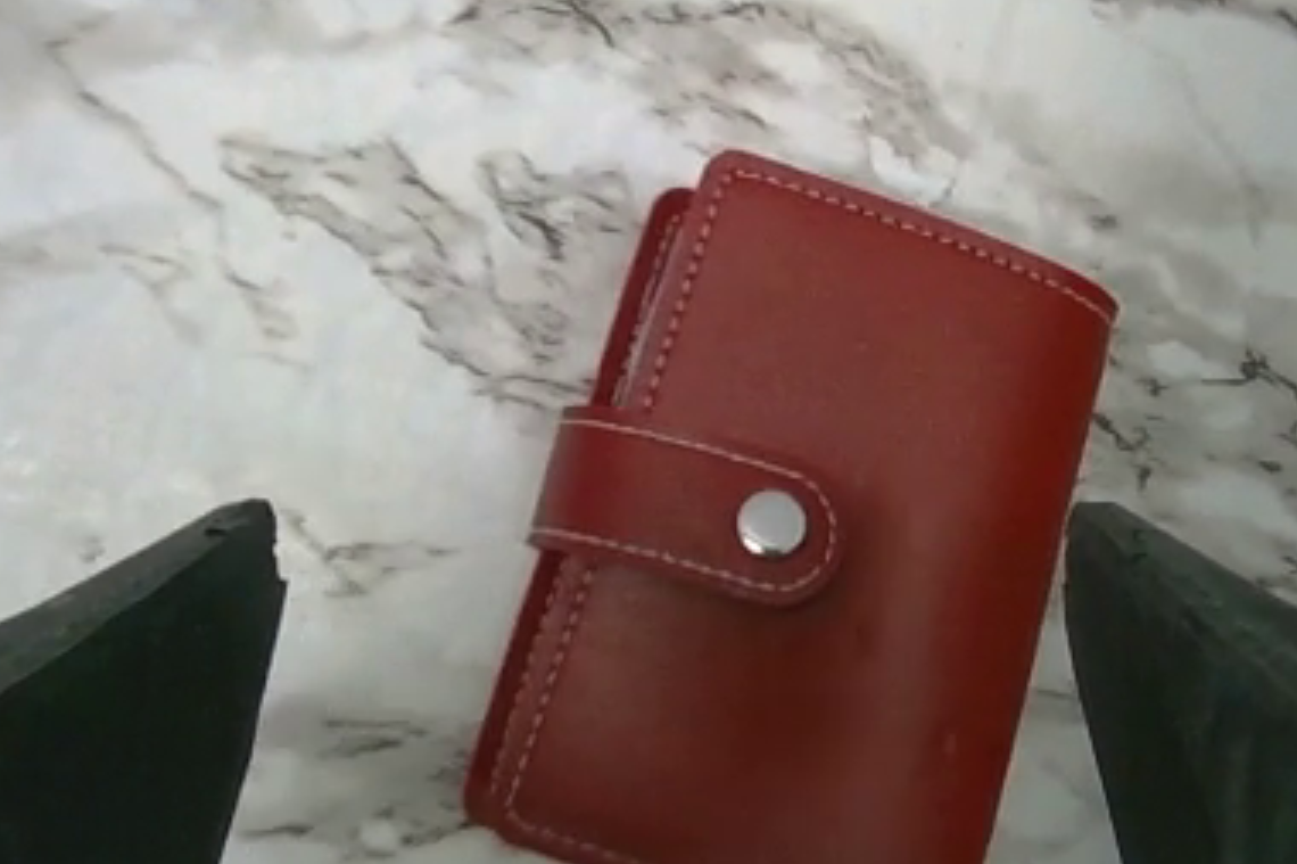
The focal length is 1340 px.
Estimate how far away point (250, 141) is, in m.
0.21
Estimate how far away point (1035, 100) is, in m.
0.24
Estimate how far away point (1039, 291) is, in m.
0.20
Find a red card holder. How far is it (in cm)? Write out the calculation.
Position in the image: (759, 694)
Edges: (542, 487), (1038, 614)
Size in pixels = √((1038 − 542)² + (614 − 487)²) = 512 px
True size ≈ 7.6 cm
Distance from the camera = focal length × true size / size in pixels = 1340 × 7.6 / 512 = 19.9 cm
